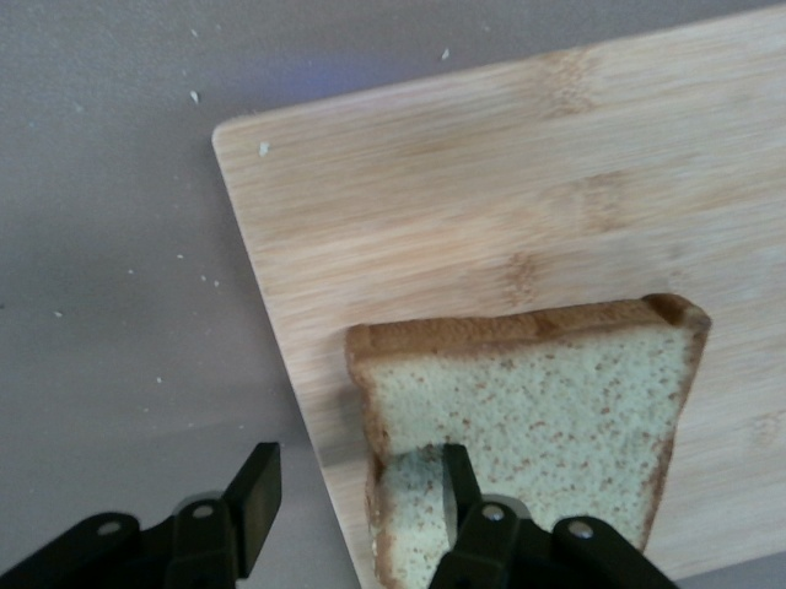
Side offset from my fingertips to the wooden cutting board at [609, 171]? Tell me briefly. Roughly 7.6 cm right for the wooden cutting board at [609, 171].
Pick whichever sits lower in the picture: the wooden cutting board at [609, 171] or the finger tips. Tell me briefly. In the picture, the finger tips appear lower than the wooden cutting board at [609, 171].
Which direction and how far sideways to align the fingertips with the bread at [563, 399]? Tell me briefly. Around 6.5 cm right.
